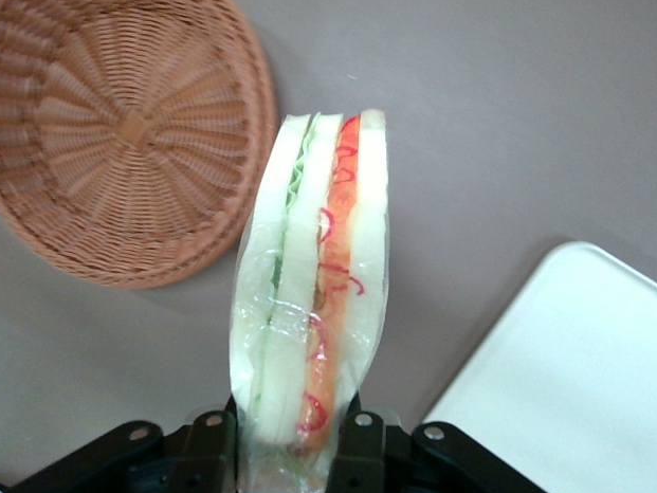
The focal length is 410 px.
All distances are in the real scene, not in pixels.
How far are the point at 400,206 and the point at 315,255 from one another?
26.2cm

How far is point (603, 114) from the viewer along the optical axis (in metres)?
0.359

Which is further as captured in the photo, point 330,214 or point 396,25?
point 396,25

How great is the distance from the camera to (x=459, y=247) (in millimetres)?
394

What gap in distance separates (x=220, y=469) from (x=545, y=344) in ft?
1.278

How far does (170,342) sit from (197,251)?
13.6cm

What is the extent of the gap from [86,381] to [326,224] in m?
0.455

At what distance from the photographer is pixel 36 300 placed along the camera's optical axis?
0.462 metres

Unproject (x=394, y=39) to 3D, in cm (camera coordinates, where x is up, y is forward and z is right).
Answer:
(18.6, 37.0, 5.9)

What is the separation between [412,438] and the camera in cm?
11.1

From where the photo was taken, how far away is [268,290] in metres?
0.141

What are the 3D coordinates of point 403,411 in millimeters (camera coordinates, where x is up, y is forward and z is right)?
(-174, 429, 79)

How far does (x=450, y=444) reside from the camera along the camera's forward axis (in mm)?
102

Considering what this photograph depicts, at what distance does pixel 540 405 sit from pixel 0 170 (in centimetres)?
57.3

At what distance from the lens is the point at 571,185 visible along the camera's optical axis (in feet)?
1.218

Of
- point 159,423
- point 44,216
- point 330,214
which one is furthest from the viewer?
point 159,423

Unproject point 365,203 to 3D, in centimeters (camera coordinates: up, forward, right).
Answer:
(1.6, 15.9, 1.4)

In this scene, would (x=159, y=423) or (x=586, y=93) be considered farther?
(x=159, y=423)

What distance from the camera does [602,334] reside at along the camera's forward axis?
1.270 feet

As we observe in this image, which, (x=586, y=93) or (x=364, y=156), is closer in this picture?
(x=364, y=156)

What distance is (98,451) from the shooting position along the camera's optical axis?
0.101m

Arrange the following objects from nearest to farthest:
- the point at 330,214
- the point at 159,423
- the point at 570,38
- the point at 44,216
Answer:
the point at 330,214 < the point at 570,38 < the point at 44,216 < the point at 159,423

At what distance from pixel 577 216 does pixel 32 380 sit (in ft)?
2.025
